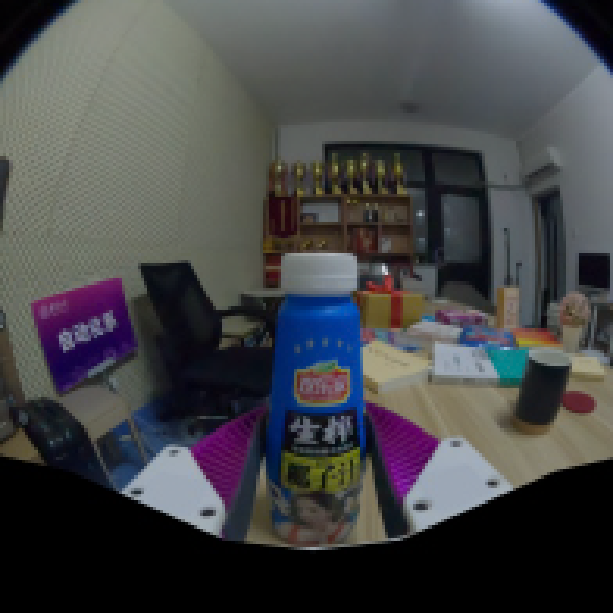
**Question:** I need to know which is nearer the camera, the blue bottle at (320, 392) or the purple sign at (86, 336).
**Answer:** blue bottle

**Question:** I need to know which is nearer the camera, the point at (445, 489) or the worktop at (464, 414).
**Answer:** point at (445, 489)

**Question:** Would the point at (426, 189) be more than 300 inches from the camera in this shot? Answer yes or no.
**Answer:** no

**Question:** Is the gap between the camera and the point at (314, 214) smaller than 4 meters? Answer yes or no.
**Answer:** yes

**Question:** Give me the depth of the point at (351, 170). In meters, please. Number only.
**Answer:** 3.074

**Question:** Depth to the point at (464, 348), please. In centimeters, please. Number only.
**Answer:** 57.8

